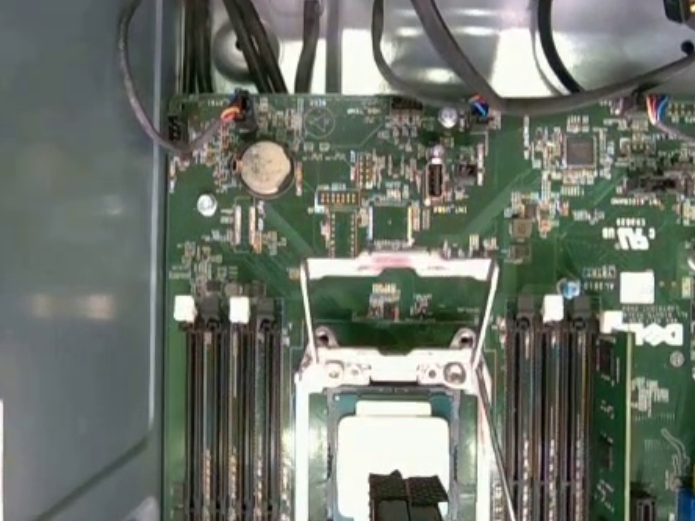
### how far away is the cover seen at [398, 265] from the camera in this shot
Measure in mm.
approximately 237 mm

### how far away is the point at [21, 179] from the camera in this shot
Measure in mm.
approximately 153 mm

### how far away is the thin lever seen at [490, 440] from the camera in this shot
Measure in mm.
approximately 237 mm

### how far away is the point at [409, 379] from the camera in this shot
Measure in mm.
approximately 235 mm

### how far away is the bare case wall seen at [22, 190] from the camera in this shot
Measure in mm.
approximately 154 mm

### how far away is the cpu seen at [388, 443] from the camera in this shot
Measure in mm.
approximately 233 mm

